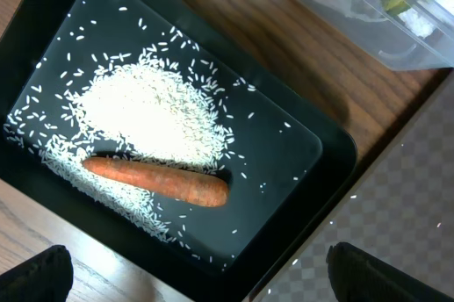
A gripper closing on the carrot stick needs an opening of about 2 centimetres.
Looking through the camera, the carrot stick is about 24 centimetres away.
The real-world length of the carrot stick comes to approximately 13 centimetres.
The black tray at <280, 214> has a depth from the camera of 27 centimetres.
